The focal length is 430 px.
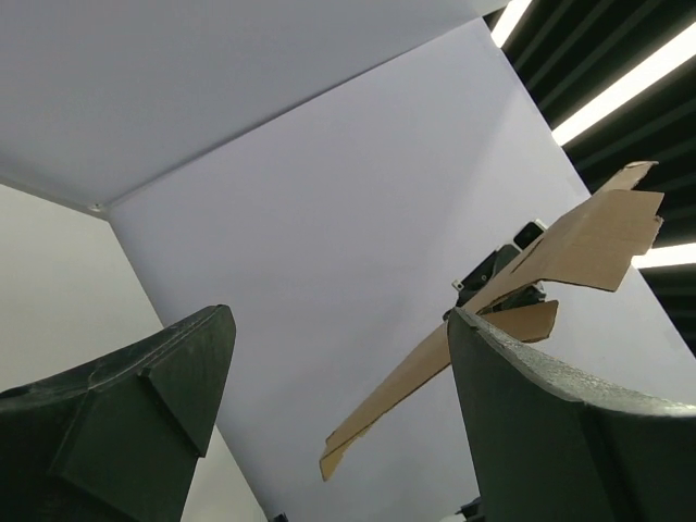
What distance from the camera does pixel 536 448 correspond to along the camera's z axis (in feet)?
0.25

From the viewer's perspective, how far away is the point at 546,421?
0.236 ft

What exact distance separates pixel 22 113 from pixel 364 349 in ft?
2.28

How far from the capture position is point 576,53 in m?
2.41

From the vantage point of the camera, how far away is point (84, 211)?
33.61 inches

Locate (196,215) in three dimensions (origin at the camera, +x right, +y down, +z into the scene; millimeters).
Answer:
(-343, -108, 931)

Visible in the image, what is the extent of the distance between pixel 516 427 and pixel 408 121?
0.94m

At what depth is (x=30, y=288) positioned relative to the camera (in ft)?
1.78

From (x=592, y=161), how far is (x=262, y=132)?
2.53 meters

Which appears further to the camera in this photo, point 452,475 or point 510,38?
point 510,38

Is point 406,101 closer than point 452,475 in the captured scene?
No

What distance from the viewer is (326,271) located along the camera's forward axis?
3.010ft

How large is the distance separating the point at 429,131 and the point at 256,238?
451mm

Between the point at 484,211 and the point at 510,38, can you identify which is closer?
the point at 484,211

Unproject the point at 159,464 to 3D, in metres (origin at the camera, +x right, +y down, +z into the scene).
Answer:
(-0.043, 0.044, 0.093)

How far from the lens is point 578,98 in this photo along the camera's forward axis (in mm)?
2572

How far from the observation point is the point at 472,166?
0.94 meters

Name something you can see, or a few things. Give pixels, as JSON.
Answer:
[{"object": "thin brown band", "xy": [544, 256]}]
